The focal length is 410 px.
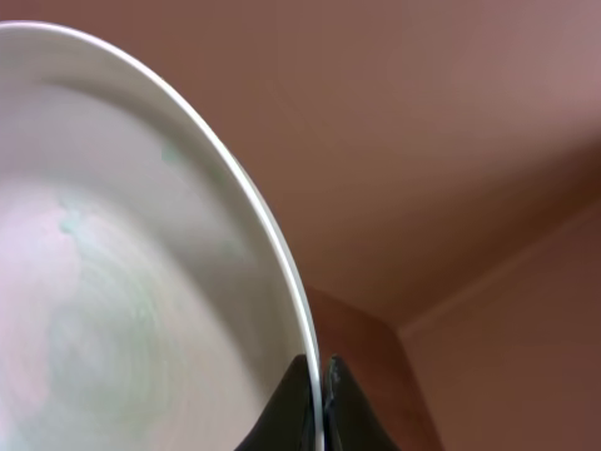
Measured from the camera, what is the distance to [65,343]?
12.8 centimetres

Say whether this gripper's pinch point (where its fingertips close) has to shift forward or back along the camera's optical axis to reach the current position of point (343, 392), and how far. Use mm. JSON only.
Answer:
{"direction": "back", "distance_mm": 23}

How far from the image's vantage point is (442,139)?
59.7cm

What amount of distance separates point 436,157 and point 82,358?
0.585 m

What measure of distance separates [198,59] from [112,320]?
39.8cm

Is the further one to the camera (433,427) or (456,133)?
(433,427)

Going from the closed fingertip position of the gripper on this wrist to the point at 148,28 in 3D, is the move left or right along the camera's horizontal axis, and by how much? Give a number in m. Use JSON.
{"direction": "left", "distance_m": 0.160}

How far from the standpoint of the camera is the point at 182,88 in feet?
1.549

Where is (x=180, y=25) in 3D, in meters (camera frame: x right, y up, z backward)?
(-0.124, 0.209, -0.427)

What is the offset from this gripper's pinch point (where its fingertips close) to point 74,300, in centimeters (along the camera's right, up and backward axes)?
(-7.3, 1.2, -3.2)

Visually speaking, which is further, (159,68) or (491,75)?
(491,75)

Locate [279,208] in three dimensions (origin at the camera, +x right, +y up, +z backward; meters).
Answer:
(-0.031, 0.026, -0.630)

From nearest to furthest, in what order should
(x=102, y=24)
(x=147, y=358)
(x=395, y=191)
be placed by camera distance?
(x=147, y=358)
(x=102, y=24)
(x=395, y=191)

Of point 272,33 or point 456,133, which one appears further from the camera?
point 456,133

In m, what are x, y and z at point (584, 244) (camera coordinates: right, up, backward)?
(0.512, -0.035, -0.705)

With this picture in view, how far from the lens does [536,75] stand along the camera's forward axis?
0.548 metres

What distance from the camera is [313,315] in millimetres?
740

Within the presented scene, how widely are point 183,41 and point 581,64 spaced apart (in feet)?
1.745

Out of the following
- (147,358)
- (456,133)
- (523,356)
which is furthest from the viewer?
(523,356)

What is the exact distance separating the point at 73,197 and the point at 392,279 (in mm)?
746

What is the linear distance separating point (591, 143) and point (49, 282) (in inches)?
31.37

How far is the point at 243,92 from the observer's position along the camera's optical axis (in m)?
0.490

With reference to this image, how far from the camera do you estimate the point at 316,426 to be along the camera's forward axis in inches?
2.81

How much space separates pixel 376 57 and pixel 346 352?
50.3cm

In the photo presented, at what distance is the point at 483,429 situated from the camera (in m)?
0.703

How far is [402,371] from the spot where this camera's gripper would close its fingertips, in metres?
0.818

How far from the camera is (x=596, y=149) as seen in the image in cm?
67.4
